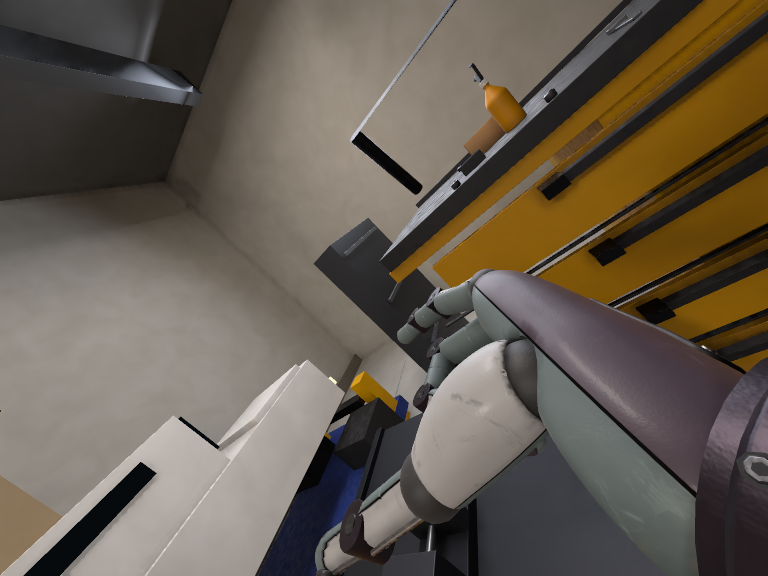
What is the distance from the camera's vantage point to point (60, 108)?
2.69m

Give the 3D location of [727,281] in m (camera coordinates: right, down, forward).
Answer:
(0.887, -0.017, 0.716)

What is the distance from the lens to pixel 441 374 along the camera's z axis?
0.16 metres

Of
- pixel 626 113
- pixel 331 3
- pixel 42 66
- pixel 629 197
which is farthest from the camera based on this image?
pixel 331 3

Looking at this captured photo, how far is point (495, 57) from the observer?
278.0cm

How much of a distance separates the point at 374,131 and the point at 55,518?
13.132 ft

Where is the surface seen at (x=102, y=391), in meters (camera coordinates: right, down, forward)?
(-2.636, 0.969, 2.596)

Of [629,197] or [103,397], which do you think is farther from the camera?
[103,397]

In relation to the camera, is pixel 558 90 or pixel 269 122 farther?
pixel 269 122

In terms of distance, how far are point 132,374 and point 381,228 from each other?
322.7cm

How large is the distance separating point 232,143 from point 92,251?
2145 millimetres

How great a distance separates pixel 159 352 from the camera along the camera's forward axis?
3.08 m

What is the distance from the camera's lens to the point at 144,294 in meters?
3.31

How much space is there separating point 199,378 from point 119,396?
2.224 feet

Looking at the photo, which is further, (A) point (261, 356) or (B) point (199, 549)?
(A) point (261, 356)

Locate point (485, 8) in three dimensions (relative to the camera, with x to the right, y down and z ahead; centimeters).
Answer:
(96.8, -266.5, 264.3)

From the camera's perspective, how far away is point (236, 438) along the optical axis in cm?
207.4

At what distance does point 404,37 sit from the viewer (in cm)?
289.4

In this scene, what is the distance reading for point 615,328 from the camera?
6.4 cm

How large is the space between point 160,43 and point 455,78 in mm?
3131

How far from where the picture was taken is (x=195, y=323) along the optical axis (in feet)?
11.56

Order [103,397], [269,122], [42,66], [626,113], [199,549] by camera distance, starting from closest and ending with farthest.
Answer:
[626,113], [199,549], [42,66], [103,397], [269,122]

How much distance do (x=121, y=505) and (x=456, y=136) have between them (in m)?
3.90
